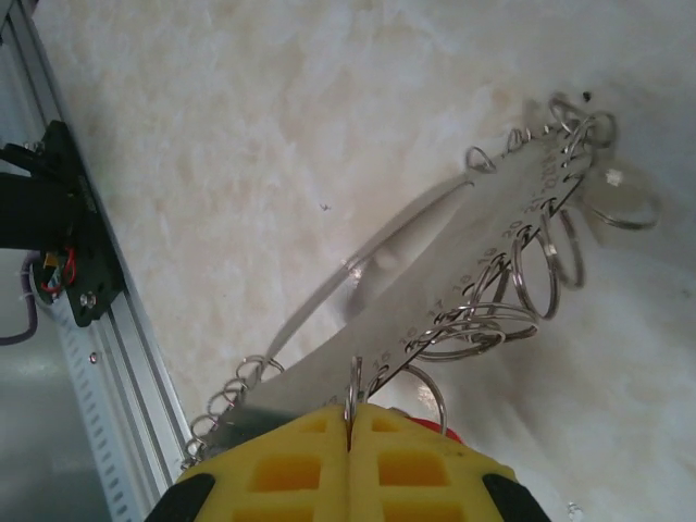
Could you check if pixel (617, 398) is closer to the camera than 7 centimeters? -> No.
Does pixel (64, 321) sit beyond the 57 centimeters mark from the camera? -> No.
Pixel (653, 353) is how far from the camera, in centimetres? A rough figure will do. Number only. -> 15
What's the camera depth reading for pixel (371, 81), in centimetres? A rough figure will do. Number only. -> 22
